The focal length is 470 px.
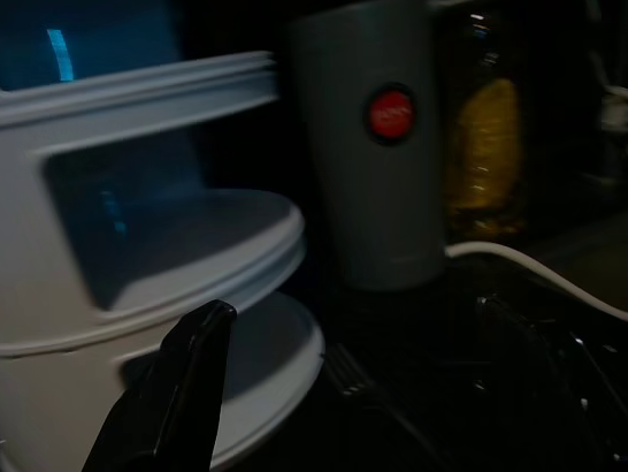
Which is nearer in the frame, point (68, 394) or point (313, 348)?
point (68, 394)

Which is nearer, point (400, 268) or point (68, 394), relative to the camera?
point (68, 394)

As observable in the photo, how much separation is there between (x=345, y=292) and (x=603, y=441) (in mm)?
379

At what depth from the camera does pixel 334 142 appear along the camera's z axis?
1.261 ft

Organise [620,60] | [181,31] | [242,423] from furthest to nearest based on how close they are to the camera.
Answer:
[620,60], [181,31], [242,423]

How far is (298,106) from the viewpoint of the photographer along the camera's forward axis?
0.400 metres

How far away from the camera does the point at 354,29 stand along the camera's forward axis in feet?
1.138

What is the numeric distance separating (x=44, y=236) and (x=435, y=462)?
0.744 feet

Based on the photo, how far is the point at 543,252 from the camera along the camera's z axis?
513 millimetres

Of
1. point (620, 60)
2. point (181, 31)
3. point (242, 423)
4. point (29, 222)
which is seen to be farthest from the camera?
point (620, 60)

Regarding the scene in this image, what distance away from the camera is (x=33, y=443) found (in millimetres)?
241

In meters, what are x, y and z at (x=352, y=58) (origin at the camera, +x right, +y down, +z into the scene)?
(0.029, -0.132, 0.354)

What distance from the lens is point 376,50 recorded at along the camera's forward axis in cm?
35.4

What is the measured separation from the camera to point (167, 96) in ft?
0.691

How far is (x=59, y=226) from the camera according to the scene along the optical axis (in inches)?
7.81

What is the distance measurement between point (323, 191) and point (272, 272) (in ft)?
0.535

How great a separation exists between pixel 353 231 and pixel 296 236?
126mm

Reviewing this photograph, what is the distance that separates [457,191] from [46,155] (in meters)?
0.428

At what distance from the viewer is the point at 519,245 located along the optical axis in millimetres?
519

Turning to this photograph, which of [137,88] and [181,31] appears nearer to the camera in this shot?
[137,88]

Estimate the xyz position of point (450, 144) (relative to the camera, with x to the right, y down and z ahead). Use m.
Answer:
(0.146, -0.097, 0.506)

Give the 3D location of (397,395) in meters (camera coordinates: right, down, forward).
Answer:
(0.055, 0.106, 0.308)

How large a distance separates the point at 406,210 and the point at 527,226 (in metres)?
0.212
